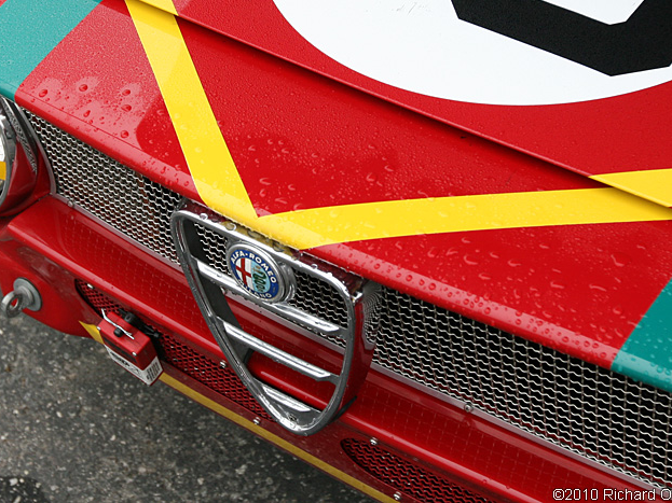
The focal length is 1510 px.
Let me know the depth of the round badge with cross at x=258, y=273. Tell me briefly.
Around 1158mm.

Compute the norm of the vector from pixel x=275, y=166 to the round badge with cross at x=258, y=273. Tell me briefly.
That's roughly 97mm.

How far is pixel x=275, y=166 from me, looking through this camera? Tell me briefly.
1109mm or so.

Would pixel x=632, y=54 be more than 600mm from the camera in this shot?
yes

Estimate the distance between the camera and pixel x=638, y=399. Tell me briefly.
Depth: 1098mm.

Determine the distance from pixel x=132, y=120 to pixel x=638, y=399. Tell me briefly.
They're about 426mm apart.

Tell me how far into the scene pixel x=132, y=120 sits, measured from the camera. Tell me briefly.
Roughly 1149mm.

